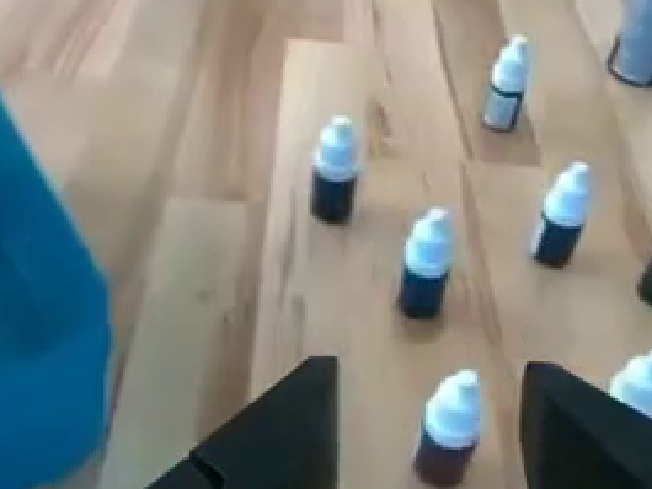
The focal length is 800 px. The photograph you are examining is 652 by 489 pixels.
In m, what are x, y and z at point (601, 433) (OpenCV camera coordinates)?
(0.028, 0.020, 0.080)

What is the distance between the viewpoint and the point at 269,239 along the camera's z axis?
1.149 ft

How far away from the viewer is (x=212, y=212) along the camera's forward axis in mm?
359

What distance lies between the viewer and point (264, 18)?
0.489 m

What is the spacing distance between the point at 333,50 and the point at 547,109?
0.128 meters

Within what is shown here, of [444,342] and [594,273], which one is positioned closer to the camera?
[444,342]

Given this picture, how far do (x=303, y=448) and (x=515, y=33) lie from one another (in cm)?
46.8

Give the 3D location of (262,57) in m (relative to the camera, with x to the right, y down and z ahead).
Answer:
(-0.036, -0.106, 0.456)

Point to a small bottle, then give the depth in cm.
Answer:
(449, 423), 24.8 cm

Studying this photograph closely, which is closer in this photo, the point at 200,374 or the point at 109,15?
the point at 200,374

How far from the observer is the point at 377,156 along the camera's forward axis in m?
0.399

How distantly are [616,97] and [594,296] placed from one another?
0.554 feet

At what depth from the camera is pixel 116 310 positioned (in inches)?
12.41

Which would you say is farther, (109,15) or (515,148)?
(109,15)

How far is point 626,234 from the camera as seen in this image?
370 mm

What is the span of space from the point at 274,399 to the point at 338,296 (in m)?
0.239

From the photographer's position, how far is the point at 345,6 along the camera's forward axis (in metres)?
0.508

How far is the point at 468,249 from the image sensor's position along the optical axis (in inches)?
13.97
